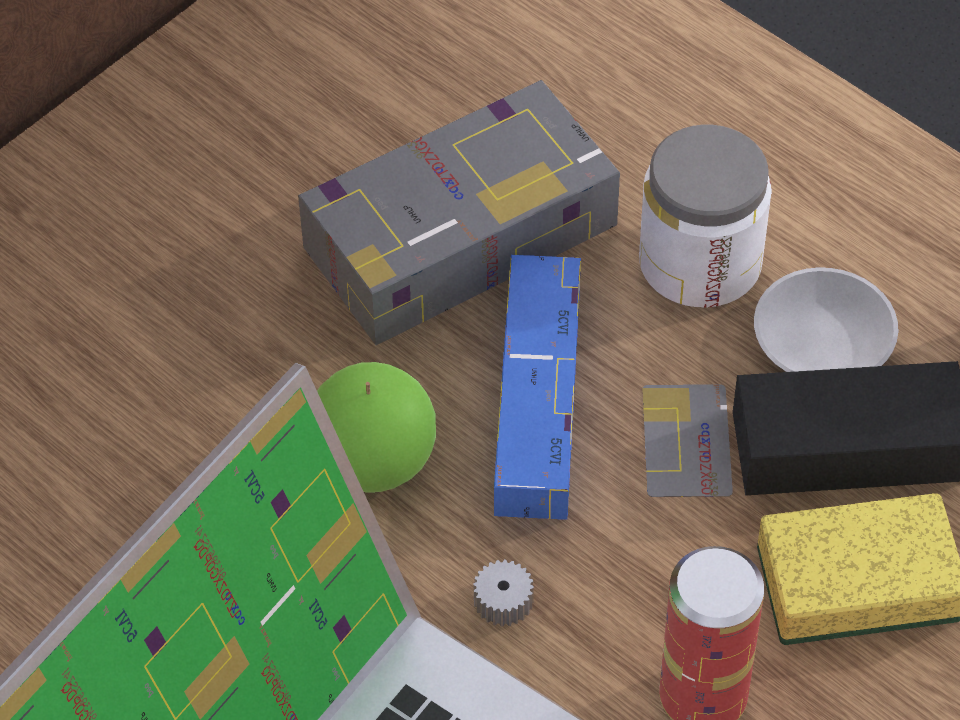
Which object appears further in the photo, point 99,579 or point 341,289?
point 341,289

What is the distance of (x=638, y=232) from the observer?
1.79 m

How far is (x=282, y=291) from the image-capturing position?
69.58 inches

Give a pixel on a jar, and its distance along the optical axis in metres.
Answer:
(704,216), 1.676 metres

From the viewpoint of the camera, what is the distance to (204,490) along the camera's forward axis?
143.2 centimetres

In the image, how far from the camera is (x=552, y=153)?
69.30 inches

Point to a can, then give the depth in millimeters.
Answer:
(710, 635), 1473 millimeters

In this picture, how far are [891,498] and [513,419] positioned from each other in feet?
0.80

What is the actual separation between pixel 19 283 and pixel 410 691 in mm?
416

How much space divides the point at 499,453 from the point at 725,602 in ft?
0.76

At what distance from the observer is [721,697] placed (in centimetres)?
153.3

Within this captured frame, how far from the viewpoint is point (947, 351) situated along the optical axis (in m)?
1.73

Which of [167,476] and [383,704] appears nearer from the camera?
[383,704]

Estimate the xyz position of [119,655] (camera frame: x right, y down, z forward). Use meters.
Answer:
(-0.193, 0.158, 1.413)

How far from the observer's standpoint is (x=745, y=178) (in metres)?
1.69

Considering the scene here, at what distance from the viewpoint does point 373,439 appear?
1617 mm

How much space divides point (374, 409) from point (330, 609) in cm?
14.2

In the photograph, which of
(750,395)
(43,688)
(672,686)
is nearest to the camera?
(43,688)

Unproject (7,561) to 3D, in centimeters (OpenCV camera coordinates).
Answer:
(-29.5, 12.6, 164.6)
